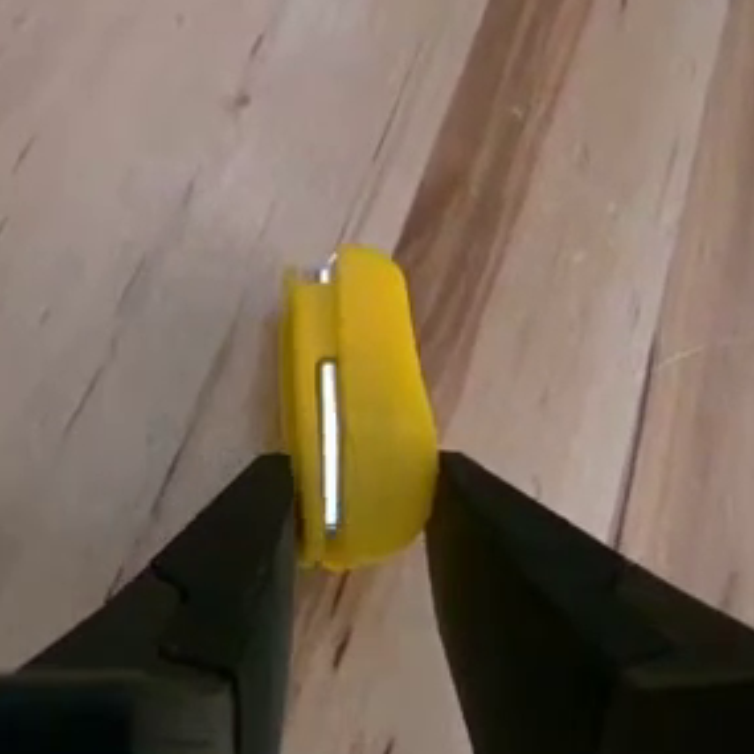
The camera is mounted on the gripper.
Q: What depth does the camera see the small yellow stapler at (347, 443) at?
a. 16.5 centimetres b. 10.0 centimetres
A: b. 10.0 centimetres
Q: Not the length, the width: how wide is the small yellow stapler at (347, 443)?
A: 1.7 centimetres
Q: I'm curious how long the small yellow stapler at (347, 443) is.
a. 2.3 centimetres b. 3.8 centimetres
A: b. 3.8 centimetres
